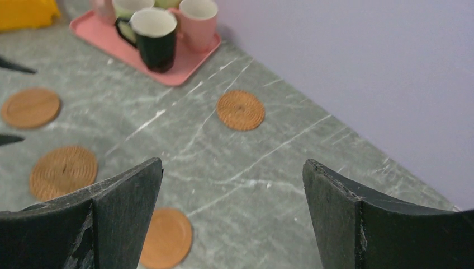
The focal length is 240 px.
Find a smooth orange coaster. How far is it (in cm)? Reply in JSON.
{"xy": [167, 238], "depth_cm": 37.8}
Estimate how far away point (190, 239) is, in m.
0.384
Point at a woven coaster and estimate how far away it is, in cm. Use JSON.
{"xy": [240, 110], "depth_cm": 53.5}
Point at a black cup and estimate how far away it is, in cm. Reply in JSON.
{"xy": [153, 39], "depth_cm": 44.9}
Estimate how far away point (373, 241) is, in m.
0.069
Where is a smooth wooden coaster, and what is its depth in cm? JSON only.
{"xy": [30, 108], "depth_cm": 43.9}
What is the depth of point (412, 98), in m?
0.454
